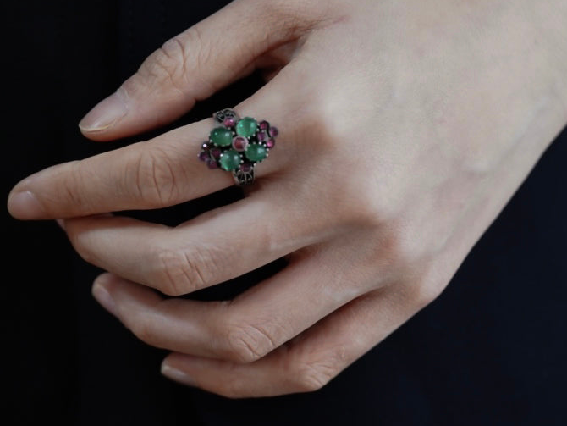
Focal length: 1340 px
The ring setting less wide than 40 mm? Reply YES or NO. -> YES
